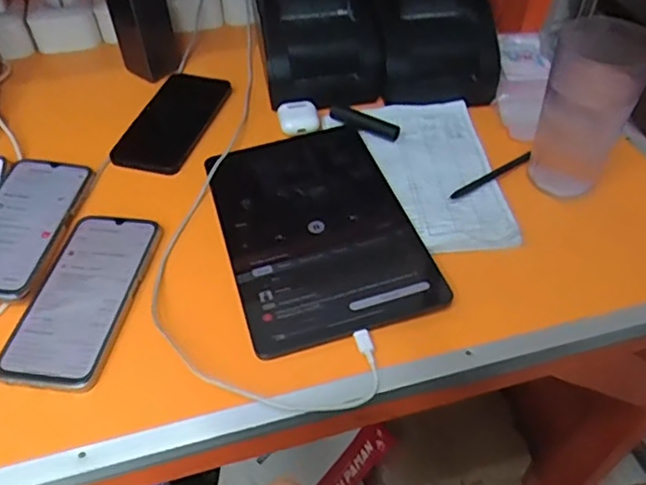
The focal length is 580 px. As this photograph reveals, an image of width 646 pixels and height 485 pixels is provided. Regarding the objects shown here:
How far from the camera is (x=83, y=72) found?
74.2 centimetres

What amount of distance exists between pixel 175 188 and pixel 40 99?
0.828 ft

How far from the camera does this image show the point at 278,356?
0.45 m

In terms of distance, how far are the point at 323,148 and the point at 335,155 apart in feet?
0.06

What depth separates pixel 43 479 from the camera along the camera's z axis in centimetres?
39.8

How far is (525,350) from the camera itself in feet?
1.49

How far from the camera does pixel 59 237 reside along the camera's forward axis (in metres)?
0.53

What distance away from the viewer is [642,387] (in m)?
0.60

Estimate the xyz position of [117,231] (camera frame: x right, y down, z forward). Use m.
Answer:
(-0.189, -0.010, 0.537)

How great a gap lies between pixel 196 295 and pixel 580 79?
0.38 m

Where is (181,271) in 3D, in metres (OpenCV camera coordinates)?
(-0.123, 0.025, 0.507)

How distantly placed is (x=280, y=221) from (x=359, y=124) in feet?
0.54

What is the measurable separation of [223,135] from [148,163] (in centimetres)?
8.5

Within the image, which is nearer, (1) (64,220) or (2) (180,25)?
(1) (64,220)

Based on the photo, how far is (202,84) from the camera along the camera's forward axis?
2.334 ft

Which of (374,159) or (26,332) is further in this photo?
(374,159)

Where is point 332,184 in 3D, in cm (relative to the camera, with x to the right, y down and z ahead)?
(0.9, -5.8, 57.8)

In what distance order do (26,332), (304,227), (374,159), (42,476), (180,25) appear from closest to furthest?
(42,476) < (26,332) < (304,227) < (374,159) < (180,25)

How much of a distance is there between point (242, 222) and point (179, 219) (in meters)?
0.06

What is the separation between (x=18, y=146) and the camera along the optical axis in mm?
625

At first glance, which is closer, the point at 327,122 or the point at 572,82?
the point at 572,82

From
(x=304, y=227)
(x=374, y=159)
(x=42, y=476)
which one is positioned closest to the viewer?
(x=42, y=476)

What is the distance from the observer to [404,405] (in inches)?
17.73
